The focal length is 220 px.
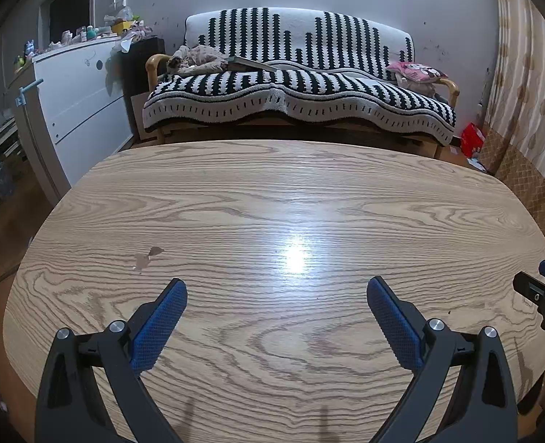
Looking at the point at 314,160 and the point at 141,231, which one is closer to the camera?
the point at 141,231

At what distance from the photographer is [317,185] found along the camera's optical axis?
33.1cm

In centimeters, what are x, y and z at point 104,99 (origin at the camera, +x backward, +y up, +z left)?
(-94.6, 76.0, 106.4)

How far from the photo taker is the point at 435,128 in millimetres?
878

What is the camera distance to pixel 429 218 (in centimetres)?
28.5

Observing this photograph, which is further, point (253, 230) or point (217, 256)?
point (253, 230)

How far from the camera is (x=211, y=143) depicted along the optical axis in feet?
1.404

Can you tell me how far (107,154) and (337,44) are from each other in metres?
1.657

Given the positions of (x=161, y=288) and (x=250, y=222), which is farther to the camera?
(x=250, y=222)

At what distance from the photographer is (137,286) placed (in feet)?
0.674

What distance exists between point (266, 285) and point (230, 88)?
89.9cm

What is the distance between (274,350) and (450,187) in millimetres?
445

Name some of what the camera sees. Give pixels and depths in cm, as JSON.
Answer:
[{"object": "wooden table", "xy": [274, 206], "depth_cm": 29.7}, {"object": "brown stain", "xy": [145, 259], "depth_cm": 23.1}]

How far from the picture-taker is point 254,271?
22.8 centimetres

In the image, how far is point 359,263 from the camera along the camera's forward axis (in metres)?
0.234

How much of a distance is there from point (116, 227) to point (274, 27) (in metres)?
1.470

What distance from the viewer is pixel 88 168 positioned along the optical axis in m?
0.931

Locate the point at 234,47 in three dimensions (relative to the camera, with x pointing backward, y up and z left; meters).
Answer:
(-1.082, 1.099, 0.243)
